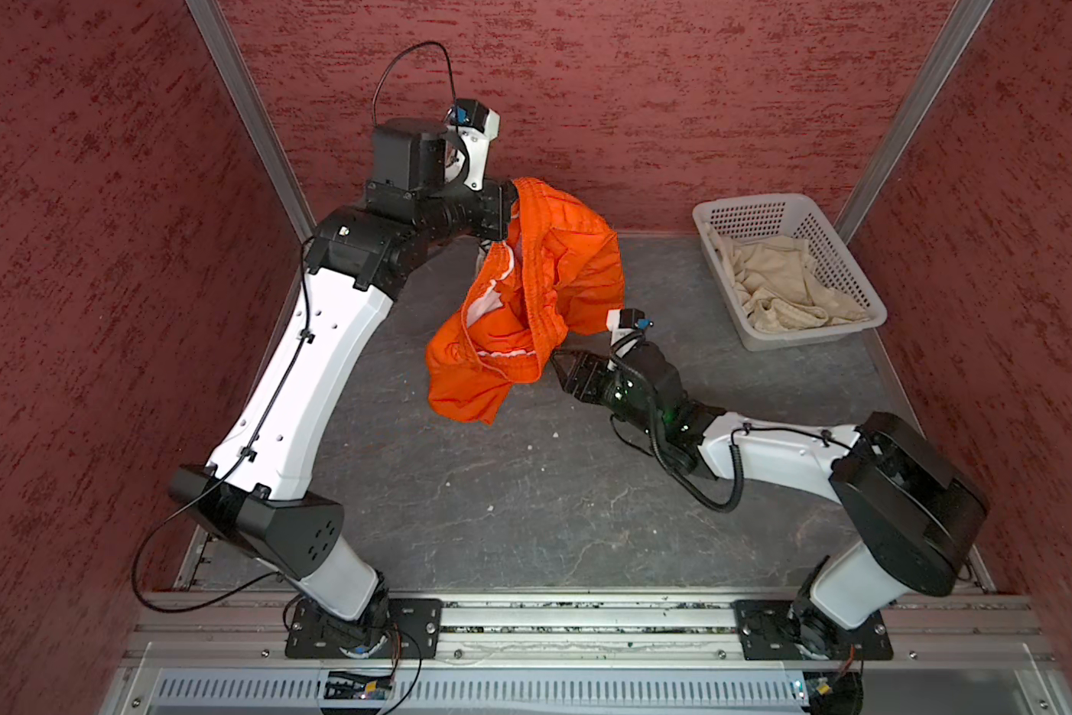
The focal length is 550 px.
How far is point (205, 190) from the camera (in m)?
0.906
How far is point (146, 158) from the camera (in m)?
0.770
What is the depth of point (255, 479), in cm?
41.3
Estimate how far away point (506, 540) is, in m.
0.830
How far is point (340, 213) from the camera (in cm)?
48.6
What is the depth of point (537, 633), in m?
0.765
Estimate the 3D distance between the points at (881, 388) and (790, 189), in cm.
43.7
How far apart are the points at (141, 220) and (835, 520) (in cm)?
110.5
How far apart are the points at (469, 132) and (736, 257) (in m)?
0.727
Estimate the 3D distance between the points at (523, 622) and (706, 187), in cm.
86.6
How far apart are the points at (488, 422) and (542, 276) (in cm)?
29.9
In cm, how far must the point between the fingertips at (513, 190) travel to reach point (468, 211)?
12.7
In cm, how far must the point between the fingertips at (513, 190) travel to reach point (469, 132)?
12.8
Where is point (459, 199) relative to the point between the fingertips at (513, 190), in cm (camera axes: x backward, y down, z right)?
12.0, 3.1, -4.9
